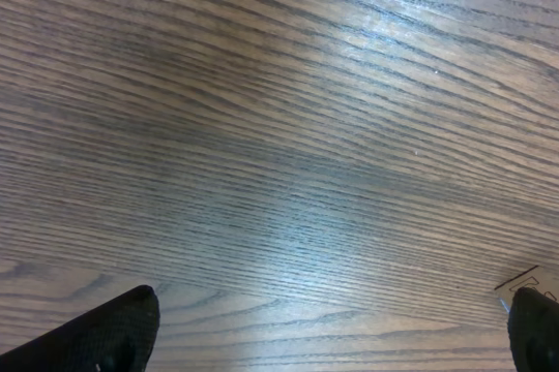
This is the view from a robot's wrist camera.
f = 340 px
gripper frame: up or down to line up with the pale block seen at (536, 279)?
down
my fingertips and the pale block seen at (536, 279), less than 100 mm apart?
no
